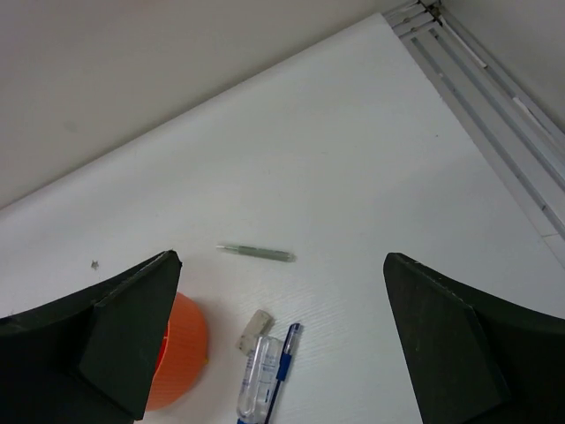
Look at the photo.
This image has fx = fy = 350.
Which has the larger distance to the camera, the surface at (x=230, y=125) or the surface at (x=562, y=193)?
the surface at (x=230, y=125)
Which is nearest the camera out of the surface at (x=279, y=369) and the surface at (x=310, y=120)?
the surface at (x=279, y=369)
is the surface at (x=547, y=300) nearer to camera compared to the surface at (x=422, y=224)
Return a boolean.
true
How far away does the surface at (x=384, y=25) sit from the point where this was shot (mm)?
roughly 580 millimeters
How far is the surface at (x=422, y=224) away from the surface at (x=384, y=25) (mm)?
roughly 370 millimeters
